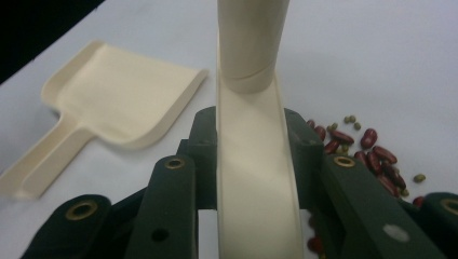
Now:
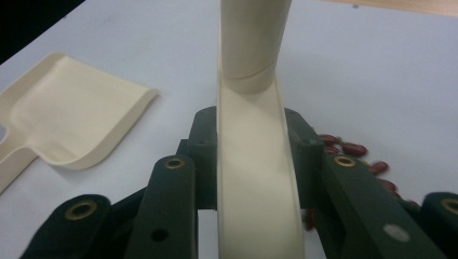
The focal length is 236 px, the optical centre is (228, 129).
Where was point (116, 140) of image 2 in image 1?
[172, 120]
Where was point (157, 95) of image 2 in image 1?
[206, 76]
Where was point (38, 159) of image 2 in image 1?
[91, 141]
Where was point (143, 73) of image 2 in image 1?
[187, 57]
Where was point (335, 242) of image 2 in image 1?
on the gripper
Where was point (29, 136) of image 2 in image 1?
[80, 120]
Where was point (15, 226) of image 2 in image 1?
hidden
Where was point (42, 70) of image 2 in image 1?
[84, 58]
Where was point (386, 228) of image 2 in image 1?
on the gripper
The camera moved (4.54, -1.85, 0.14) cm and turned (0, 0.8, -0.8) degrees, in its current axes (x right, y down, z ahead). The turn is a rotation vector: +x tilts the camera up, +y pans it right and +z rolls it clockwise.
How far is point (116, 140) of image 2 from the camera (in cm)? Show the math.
Match in image 1: (172, 120)
Lens distortion: small
With the camera's turn undone = (172, 120) rotated by (0, -0.8, 0.8) degrees = (169, 119)
Shift in x = 169 - 116 = 53 px
Pixels from centre = 169 - 228 = -59 px
Depth = (focal length * move right - pixels from centre * move ahead) / shift = (236 * 4.54 - (-59) * 0.14) / 53 = (1071.44 - (-8.26)) / 53 = 1079.7 / 53 = 20.4 cm
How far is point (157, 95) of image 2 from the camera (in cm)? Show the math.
Match in image 1: (206, 76)
Lens distortion: small
With the camera's turn undone = (206, 76) rotated by (0, -0.8, 0.8) degrees = (203, 76)
Shift in x = 203 - 157 = 46 px
Pixels from centre = 203 - 228 = -25 px
Depth = (focal length * move right - pixels from centre * move ahead) / shift = (236 * 4.54 - (-25) * 0.14) / 46 = (1071.44 - (-3.5)) / 46 = 1074.94 / 46 = 23.4 cm
